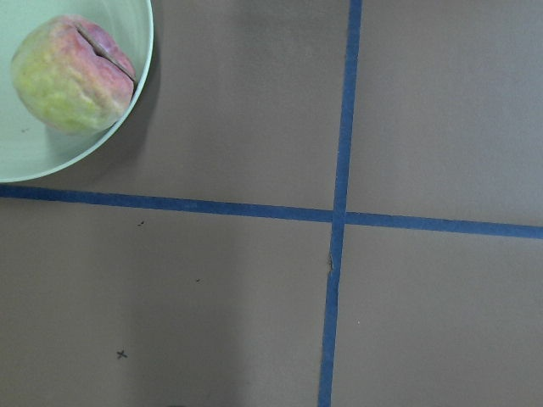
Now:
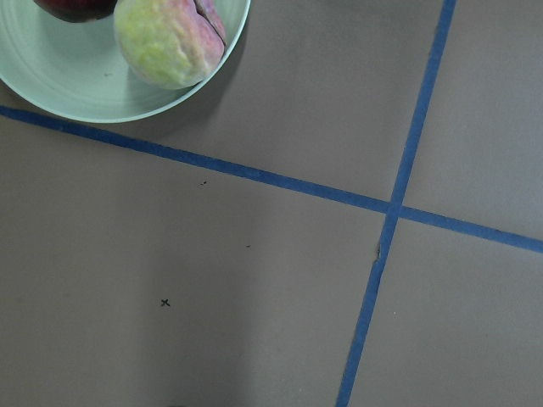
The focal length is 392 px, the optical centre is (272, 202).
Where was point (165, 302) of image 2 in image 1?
[122, 353]
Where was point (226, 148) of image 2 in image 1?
[158, 184]
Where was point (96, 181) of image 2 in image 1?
[30, 240]
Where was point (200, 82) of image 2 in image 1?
[116, 123]
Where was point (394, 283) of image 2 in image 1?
[353, 292]
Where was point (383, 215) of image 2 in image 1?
[329, 225]
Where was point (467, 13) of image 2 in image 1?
[376, 11]
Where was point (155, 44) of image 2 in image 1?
[56, 94]
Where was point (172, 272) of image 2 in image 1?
[124, 321]
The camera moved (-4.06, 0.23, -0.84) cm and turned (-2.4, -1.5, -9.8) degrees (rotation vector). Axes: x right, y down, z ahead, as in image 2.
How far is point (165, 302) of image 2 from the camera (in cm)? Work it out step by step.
Same point in image 1: (122, 353)
Lens distortion: small
With the camera's turn undone = (122, 353) rotated by (2.4, 1.5, 9.8) degrees = (114, 307)
Parallax in x = 114 − 165 = -51 px
Pixels from centre = 114 − 272 = -158 px
Depth = (focal length × move right − pixels from centre × move ahead) ÷ parallax = (392 × (-4.06) − (-158) × (-0.84)) ÷ (-51) = (-1591.52 − 132.72) ÷ (-51) = -1724.24 ÷ (-51) = 33.8 cm
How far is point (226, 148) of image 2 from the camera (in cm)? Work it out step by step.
Same point in image 1: (158, 184)
Lens distortion: small
With the camera's turn undone = (158, 184) rotated by (2.4, 1.5, 9.8) degrees = (175, 150)
Parallax in x = 175 − 226 = -51 px
Pixels from centre = 175 − 272 = -97 px
Depth = (focal length × move right − pixels from centre × move ahead) ÷ parallax = (392 × (-4.06) − (-97) × (-0.84)) ÷ (-51) = (-1591.52 − 81.48) ÷ (-51) = -1673 ÷ (-51) = 32.8 cm
